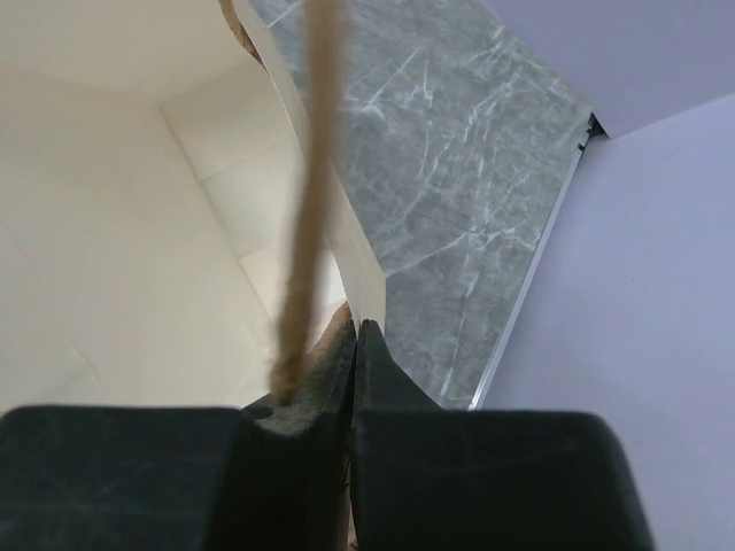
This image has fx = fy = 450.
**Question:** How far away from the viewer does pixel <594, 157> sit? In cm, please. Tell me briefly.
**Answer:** Close to 60.6 cm.

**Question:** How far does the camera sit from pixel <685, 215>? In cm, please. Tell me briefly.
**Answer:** The camera is 44.8 cm from pixel <685, 215>.

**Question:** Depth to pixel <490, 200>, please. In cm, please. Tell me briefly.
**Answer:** 52.2 cm.

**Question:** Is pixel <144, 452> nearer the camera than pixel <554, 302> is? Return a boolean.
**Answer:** true

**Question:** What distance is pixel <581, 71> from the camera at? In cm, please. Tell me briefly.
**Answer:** The depth is 55.1 cm.

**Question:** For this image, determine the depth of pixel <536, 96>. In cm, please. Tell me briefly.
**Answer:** I'd say 55.5 cm.

